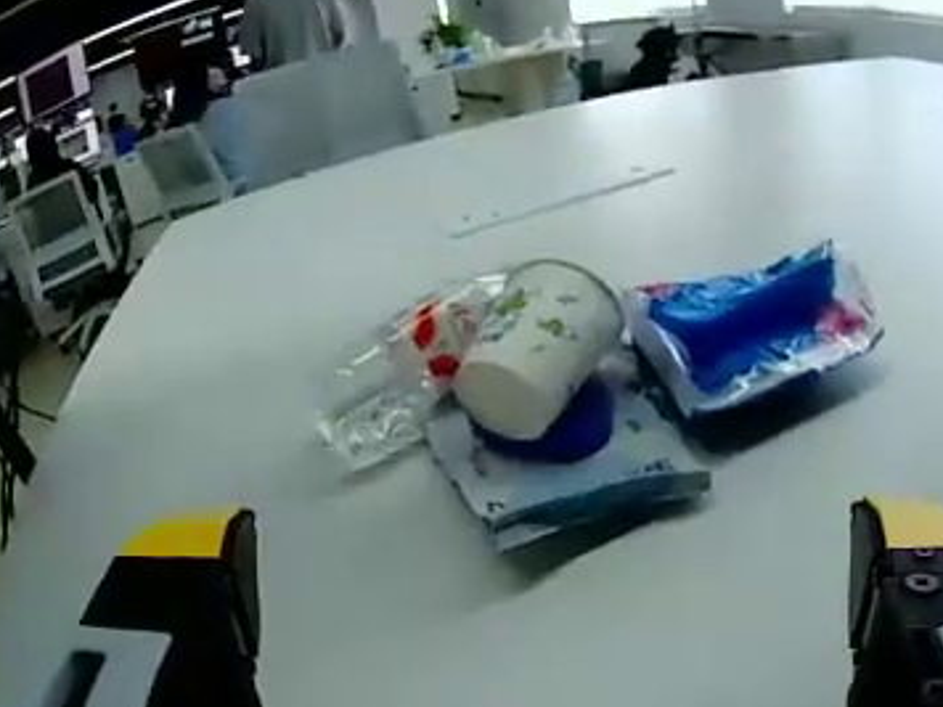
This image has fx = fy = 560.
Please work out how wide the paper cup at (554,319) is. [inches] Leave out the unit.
2.2
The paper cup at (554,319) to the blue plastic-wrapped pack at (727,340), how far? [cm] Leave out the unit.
9.4
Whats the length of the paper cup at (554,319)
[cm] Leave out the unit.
9.7
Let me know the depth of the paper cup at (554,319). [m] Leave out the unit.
0.274
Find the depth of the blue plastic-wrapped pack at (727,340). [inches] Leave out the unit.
11.2
